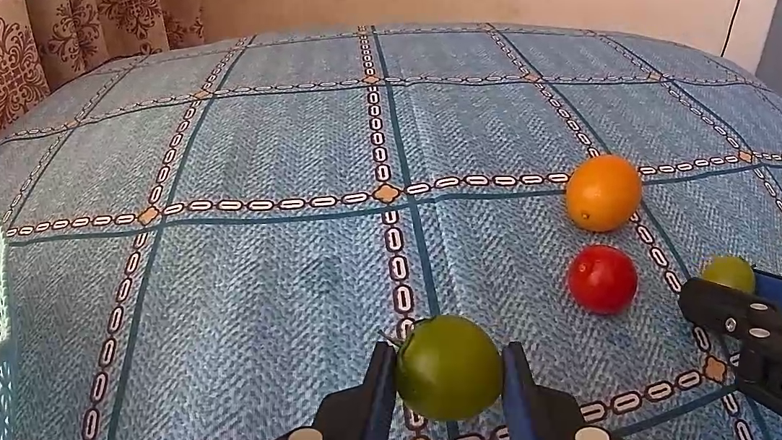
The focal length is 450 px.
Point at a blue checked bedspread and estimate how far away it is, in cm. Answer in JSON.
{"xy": [223, 220], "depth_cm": 19.4}
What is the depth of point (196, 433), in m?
0.12
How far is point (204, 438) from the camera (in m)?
0.12
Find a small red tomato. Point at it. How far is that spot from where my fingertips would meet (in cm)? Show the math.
Where the fingertips would meet: at (444, 361), depth ≈ 13.1 cm
Small red tomato: at (600, 278), depth ≈ 16.5 cm
Forward = object depth − fingertip depth = 16.5 − 13.1 = 3.4 cm
Right of the fingertips ≈ 6.0 cm
Down from the fingertips ≈ -2.2 cm
Straight-line distance = √(forward² + right² + down²) = √(3.4² + 6.0² + (-2.2)²) = 7.2 cm
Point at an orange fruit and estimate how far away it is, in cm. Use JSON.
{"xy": [604, 191], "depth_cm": 19.4}
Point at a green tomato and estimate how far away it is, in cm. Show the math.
Pixel: (448, 360)
Edge pixels: (449, 315), (449, 420)
Size in pixels = 420 − 315 = 105 px
True size ≈ 2.8 cm
Depth = focal length × true size ÷ size in pixels = 450 × 2.8 ÷ 105 = 12.0 cm
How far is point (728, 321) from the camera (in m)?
0.14
